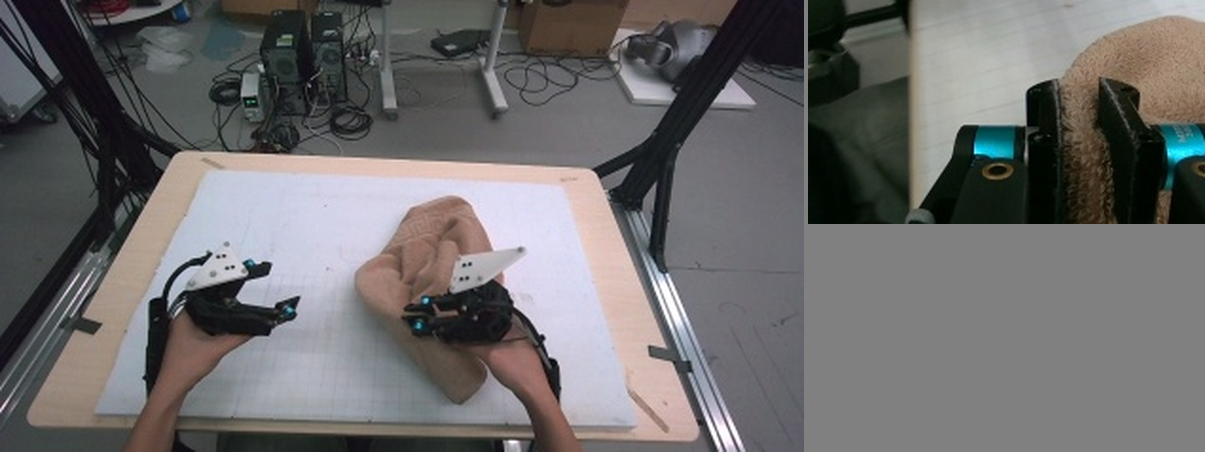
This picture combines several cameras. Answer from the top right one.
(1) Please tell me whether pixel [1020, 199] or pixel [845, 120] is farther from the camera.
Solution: pixel [845, 120]
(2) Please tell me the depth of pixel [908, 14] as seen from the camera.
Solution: approximately 39.7 centimeters
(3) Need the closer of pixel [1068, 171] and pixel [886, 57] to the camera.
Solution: pixel [1068, 171]
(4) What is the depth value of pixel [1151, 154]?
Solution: approximately 7.8 centimeters
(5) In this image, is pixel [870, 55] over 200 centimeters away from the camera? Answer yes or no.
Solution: no
